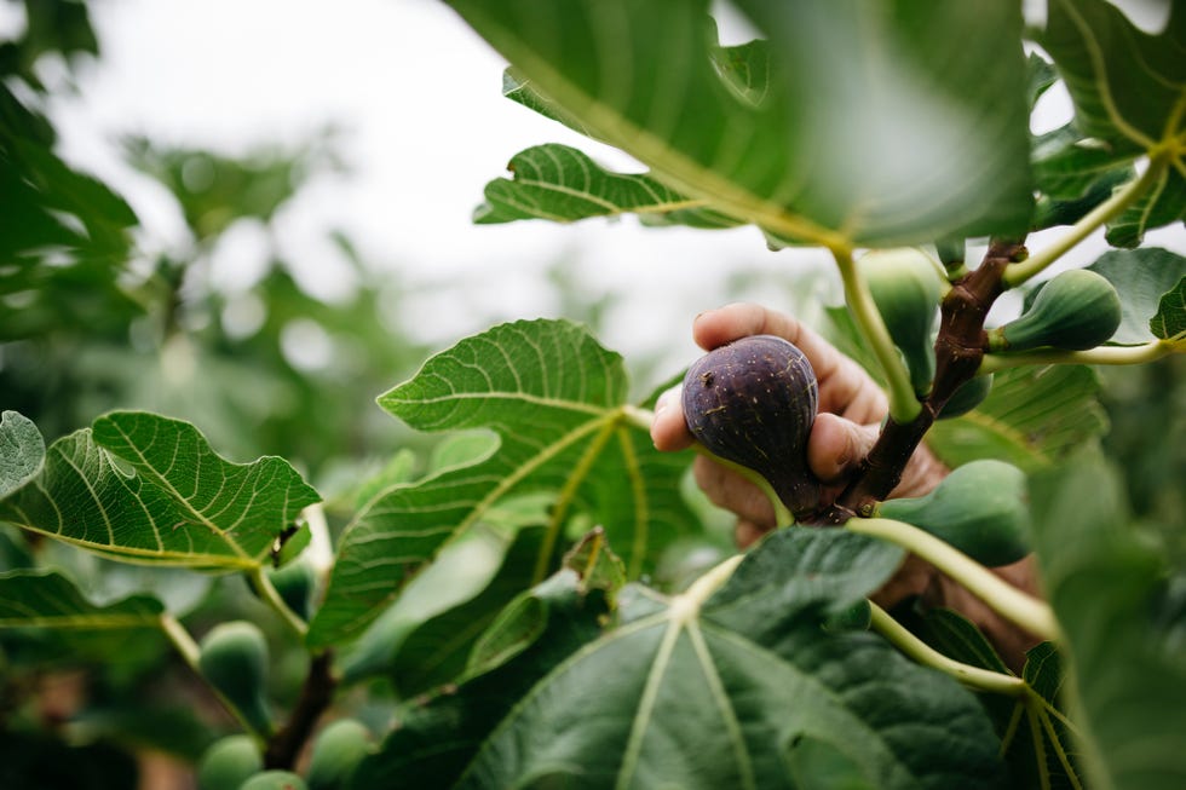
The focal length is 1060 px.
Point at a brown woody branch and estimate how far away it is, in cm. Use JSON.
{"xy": [946, 380], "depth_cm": 36.3}
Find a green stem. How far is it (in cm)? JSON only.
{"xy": [966, 574], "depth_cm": 31.3}
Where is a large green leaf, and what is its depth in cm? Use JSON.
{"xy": [709, 693], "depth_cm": 33.2}
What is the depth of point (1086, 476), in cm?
26.3
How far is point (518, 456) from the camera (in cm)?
48.3
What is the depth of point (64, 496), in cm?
37.0
